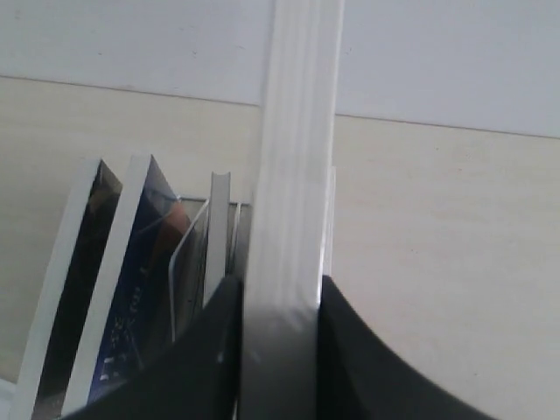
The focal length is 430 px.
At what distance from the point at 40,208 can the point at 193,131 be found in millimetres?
182

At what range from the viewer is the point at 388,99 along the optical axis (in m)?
0.487

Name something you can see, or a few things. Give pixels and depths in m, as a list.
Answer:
- pale grey-white book (293, 175): 0.095 m

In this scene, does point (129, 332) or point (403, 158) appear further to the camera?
point (403, 158)

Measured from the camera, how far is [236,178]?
491 millimetres

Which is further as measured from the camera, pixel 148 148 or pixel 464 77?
pixel 148 148

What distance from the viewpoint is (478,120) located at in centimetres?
51.6

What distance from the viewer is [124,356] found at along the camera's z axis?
0.271 metres

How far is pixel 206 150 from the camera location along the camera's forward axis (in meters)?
0.499

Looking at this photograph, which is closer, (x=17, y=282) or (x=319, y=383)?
(x=319, y=383)

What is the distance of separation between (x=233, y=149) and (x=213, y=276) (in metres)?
0.279

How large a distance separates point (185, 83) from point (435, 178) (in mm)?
311

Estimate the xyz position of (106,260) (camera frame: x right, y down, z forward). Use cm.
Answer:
(-9.6, 3.8, 24.2)

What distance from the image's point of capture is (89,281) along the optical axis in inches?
10.58

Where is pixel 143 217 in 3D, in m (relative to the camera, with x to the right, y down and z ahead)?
(-0.083, 0.016, 0.268)

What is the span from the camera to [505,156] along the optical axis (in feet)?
1.748

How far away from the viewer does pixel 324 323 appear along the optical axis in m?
0.088

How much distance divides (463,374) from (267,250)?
43.6cm
